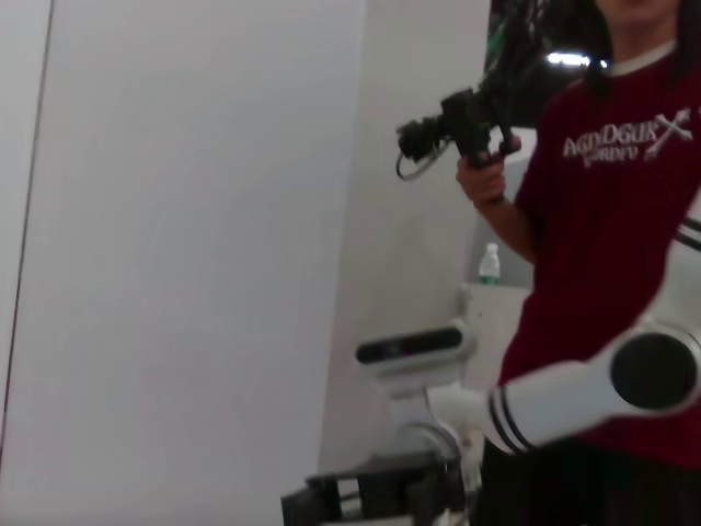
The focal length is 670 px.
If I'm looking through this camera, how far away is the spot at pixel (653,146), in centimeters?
103.7 centimeters

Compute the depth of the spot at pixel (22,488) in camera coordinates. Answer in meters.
0.822 meters

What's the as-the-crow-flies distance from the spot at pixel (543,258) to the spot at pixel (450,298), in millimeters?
867 millimeters

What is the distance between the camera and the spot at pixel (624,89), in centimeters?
109.0 centimeters

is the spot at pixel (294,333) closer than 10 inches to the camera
No

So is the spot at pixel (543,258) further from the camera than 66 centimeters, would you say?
Yes

